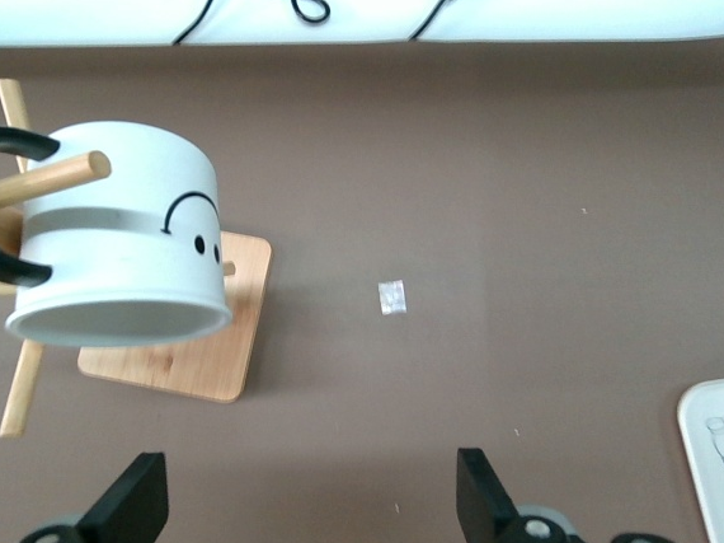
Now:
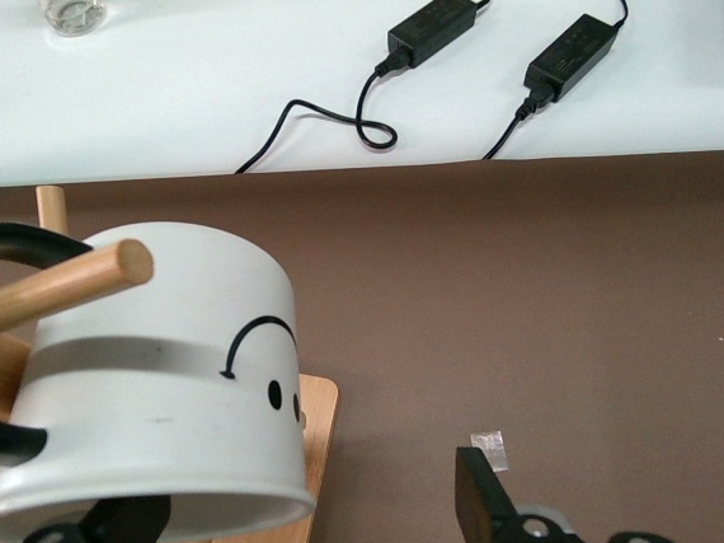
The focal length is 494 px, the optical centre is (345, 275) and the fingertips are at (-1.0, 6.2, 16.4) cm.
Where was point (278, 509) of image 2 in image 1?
[209, 319]
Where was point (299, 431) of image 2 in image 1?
[219, 269]
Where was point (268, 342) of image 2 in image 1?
[194, 210]
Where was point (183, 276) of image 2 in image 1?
[130, 164]
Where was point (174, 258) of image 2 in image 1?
[122, 151]
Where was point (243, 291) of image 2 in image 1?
[174, 174]
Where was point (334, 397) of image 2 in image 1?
[268, 253]
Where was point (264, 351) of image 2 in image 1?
[192, 216]
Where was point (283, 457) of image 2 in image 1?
[207, 283]
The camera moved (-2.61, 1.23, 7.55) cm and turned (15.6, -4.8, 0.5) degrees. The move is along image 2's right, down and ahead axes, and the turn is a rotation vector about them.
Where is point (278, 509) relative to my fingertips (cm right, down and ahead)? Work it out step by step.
Match in image 1: (209, 319)
Lens distortion: small
Corrected for the turn = (209, 319) rotated by (-15.6, 4.8, -0.5) degrees = (247, 460)
Parallax in y = 460 - 509 = -49 px
Pixels from centre = 460 - 275 = 185 px
Depth = (focal length · move down - pixels from centre · move ahead) / parallax = (494 · 1.23 - 185 · 7.55) / (-49) = (607.62 - 1396.75) / (-49) = -789.13 / (-49) = 16.1 cm
Right of the camera = (x - centre x) · depth / focal length = (278 - 345) · 16.1 / 494 = -2.2 cm
Down from the camera = (y - centre y) · depth / focal length = (509 - 275) · 16.1 / 494 = 7.6 cm
From the fingertips = (right, down, depth) - fingertips = (-2.2, 7.6, 16.1) - (-1.0, 6.2, 16.4) = (-1.2, 1.4, -0.3) cm
Is that point where the fingertips would close? maybe
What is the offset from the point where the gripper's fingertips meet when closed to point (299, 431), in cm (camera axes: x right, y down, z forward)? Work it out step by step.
Match in image 1: (219, 269)
Lens distortion: small
Corrected for the turn = (219, 269) rotated by (-15.6, 4.8, -0.5) degrees = (259, 406)
Parallax in x = 259 - 299 = -40 px
Pixels from centre = 259 - 345 = -86 px
Depth = (focal length · move right - pixels from centre · move ahead) / parallax = (494 · (-2.61) - (-86) · 7.55) / (-40) = (-1289.34 - (-649.3)) / (-40) = -640.04 / (-40) = 16.0 cm
Right of the camera = (x - centre x) · depth / focal length = (299 - 345) · 16.0 / 494 = -1.5 cm
Down from the camera = (y - centre y) · depth / focal length = (431 - 275) · 16.0 / 494 = 5.1 cm
From the fingertips = (right, down, depth) - fingertips = (-1.5, 5.1, 16.0) - (-1.0, 6.2, 16.4) = (-0.5, -1.1, -0.4) cm
Is that point where the fingertips would close? maybe
